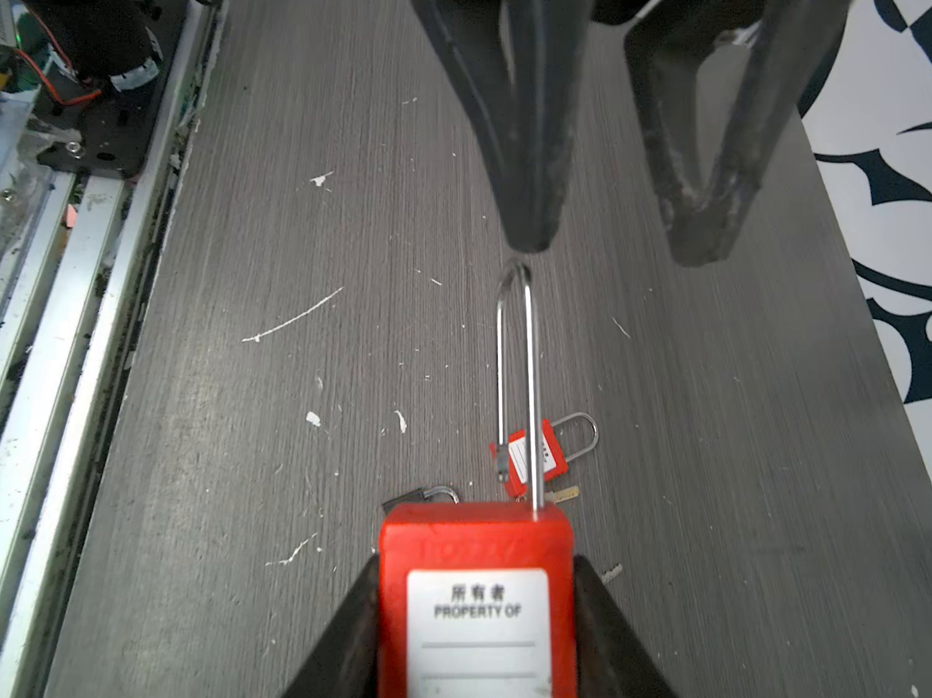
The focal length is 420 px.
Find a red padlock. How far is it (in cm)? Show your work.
Location: (477, 562)
Opposite edges: (380, 575), (572, 575)
Size in the image = 572 - 380 = 192 px
Real size ~ 3.8 cm
Depth = focal length * real size / size in the image = 420 * 3.8 / 192 = 8.3 cm
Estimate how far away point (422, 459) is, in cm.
30.1
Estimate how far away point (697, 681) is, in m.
0.298
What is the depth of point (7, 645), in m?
0.217
